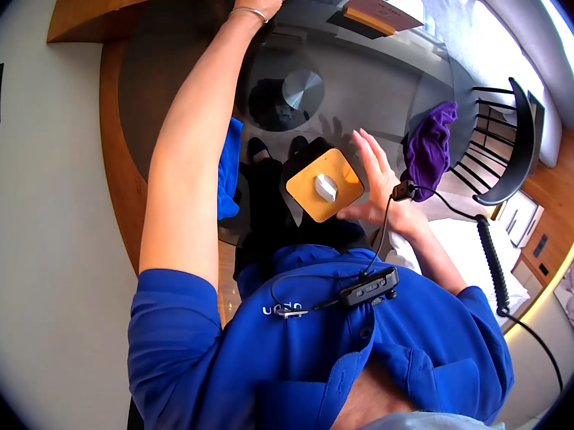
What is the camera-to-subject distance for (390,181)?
299 mm

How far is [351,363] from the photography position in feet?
0.388

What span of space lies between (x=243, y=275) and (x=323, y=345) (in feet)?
1.125

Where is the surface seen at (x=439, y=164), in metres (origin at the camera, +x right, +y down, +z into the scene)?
(0.331, -0.105, 0.385)

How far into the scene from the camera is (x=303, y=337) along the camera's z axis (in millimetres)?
164

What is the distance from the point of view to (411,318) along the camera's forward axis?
176 millimetres

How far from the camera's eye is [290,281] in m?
0.231

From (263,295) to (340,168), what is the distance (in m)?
0.230

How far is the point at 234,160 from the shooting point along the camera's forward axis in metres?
0.398

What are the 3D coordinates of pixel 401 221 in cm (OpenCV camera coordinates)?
(16.5, 1.1, 28.7)

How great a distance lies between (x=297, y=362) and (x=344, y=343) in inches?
1.56

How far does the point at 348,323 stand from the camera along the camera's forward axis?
0.540 feet

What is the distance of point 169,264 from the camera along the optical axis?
14.3cm

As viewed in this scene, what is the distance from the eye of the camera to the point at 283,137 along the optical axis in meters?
1.081

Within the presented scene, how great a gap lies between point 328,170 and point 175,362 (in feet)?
1.046

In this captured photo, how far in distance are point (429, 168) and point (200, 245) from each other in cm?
46.2

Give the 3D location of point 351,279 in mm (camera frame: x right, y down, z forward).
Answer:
(73, 73, 235)
